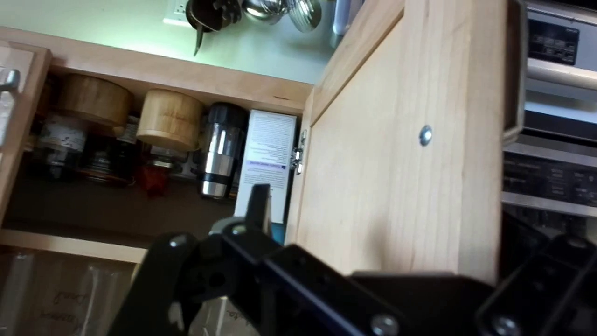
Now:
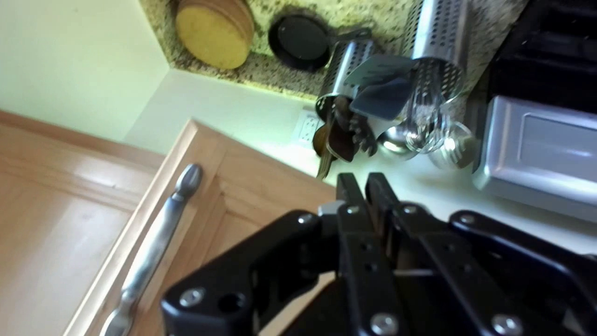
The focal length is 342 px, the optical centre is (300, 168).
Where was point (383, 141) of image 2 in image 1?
[246, 7]
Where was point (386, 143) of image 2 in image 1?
[249, 9]
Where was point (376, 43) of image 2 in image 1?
out of view
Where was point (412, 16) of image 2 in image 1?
out of view
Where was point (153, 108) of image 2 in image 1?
out of view
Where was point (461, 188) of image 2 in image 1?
[325, 49]
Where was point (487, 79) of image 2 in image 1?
out of view
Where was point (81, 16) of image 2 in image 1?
out of view
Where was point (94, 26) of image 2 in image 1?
out of view
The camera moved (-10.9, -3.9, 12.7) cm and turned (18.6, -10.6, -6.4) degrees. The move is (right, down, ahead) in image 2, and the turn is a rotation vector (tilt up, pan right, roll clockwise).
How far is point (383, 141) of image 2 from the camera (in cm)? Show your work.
Match in image 1: (246, 7)
Lens distortion: small
Corrected for the turn = (246, 7) rotated by (-18.6, 10.6, 6.4) degrees = (323, 128)
Shift in x = 323 − 383 = -60 px
Pixels from centre = 323 − 300 = 23 px
Depth = (focal length × move right − pixels from centre × move ahead) ÷ shift = (342 × (-10.9) − 23 × 12.7) ÷ (-60) = (-3727.8 − 292.1) ÷ (-60) = -4019.9 ÷ (-60) = 67.0 cm
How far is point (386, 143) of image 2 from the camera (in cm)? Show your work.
Match in image 1: (249, 9)
Lens distortion: small
Corrected for the turn = (249, 9) rotated by (-18.6, 10.6, 6.4) degrees = (325, 130)
Shift in x = 325 − 386 = -61 px
Pixels from centre = 325 − 300 = 25 px
Depth = (focal length × move right − pixels from centre × move ahead) ÷ shift = (342 × (-10.9) − 25 × 12.7) ÷ (-61) = (-3727.8 − 317.5) ÷ (-61) = -4045.3 ÷ (-61) = 66.3 cm
